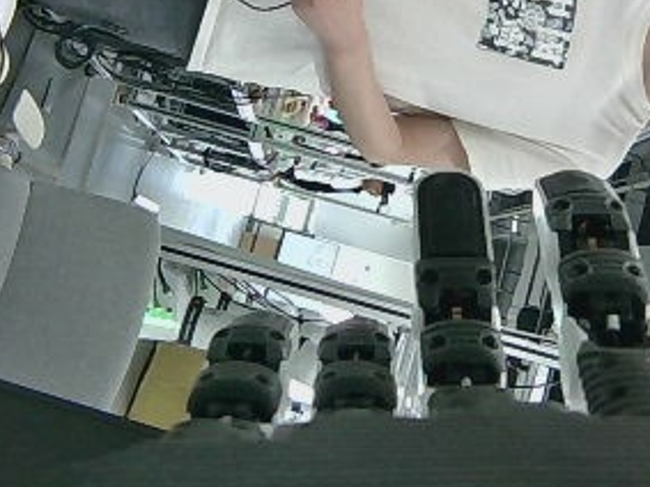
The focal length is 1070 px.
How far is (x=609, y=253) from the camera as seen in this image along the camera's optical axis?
202 mm

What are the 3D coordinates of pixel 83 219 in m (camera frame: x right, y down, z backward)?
(-0.394, -0.041, -1.776)

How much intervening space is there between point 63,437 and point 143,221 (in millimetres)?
1194

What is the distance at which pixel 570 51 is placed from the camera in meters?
1.28

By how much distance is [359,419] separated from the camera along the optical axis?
0.12m

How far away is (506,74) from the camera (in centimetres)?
129.3

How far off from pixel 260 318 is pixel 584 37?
1146 mm

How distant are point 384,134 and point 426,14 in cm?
15.5

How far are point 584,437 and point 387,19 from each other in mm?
1211

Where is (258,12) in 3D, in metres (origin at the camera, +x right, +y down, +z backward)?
(-0.083, -0.285, -1.302)

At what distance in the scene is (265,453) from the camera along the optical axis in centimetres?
10.8

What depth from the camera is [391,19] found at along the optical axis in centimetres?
128.3

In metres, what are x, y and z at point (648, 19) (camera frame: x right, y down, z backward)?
(0.398, -0.275, -1.272)

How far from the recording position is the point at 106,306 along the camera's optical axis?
1.76 meters

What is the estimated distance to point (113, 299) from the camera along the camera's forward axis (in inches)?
69.28

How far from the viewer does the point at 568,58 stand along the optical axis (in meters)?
1.29

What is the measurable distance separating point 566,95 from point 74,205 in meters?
0.86
